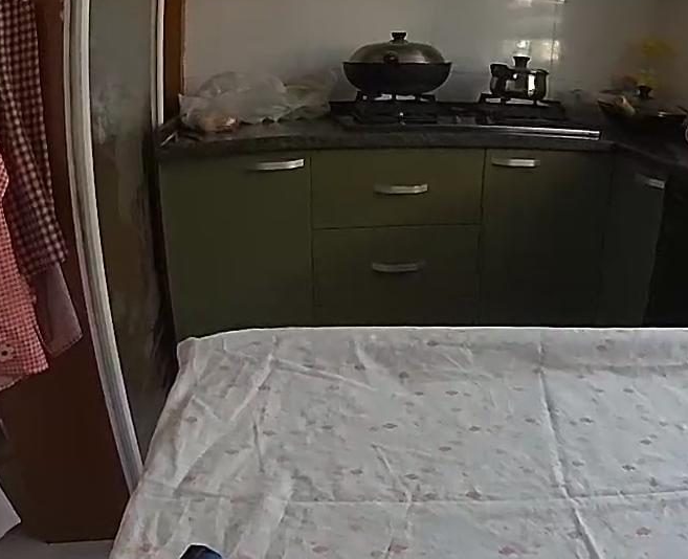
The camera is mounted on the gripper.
[INFO] depth order point (287,554) vs the black wok at (399,65) - farther: the black wok at (399,65)
[INFO] measured depth of point (267,256): 1.72 metres
[INFO] dist point (239,265) to point (287,554): 1.38 metres
